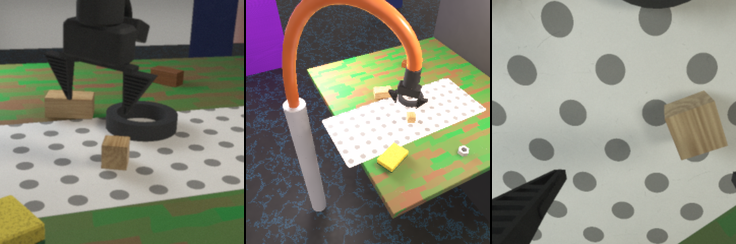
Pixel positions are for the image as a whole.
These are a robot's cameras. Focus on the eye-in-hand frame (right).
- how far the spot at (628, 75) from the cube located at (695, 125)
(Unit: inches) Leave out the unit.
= 2.4
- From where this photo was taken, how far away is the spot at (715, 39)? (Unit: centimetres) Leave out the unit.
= 12.1
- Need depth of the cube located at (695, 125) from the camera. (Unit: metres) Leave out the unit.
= 0.113
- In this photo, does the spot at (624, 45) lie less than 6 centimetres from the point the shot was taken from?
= No.
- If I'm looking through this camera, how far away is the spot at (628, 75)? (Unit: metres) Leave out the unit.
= 0.144
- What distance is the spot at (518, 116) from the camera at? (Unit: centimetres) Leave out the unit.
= 17.7
